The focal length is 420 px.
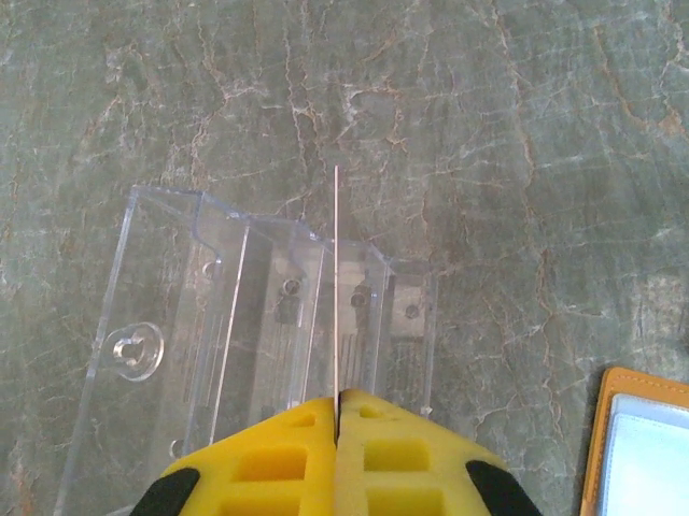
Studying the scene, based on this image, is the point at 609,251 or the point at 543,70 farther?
the point at 543,70

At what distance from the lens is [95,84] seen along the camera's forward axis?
0.871 feet

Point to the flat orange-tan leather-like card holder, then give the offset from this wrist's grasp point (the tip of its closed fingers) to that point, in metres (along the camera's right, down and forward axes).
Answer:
(646, 442), offset (0.127, 0.042, 0.082)

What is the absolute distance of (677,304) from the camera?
19.3cm

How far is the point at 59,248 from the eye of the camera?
242 mm

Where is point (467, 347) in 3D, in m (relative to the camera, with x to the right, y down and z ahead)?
(0.061, 0.042, 0.200)

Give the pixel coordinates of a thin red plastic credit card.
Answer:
(336,280)

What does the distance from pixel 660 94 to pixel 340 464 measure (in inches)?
9.99

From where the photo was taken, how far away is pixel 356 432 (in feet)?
0.236

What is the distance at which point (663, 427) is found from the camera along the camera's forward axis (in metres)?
0.175

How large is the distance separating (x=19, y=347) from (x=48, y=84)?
0.548 feet

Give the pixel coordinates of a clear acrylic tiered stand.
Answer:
[163,323]

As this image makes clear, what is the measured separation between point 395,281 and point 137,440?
152 mm

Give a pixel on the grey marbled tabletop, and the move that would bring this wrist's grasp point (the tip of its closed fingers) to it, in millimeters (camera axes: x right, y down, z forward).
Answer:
(517, 129), offset (93, -103, 128)

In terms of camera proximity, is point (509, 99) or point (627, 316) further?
point (509, 99)

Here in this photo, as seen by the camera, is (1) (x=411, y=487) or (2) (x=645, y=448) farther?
(2) (x=645, y=448)

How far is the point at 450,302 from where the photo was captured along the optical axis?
0.206 m

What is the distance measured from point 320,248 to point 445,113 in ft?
0.330

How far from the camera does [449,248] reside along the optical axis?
21.2cm

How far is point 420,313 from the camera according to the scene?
207mm

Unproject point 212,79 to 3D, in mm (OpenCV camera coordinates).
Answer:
(-76, -109, 254)
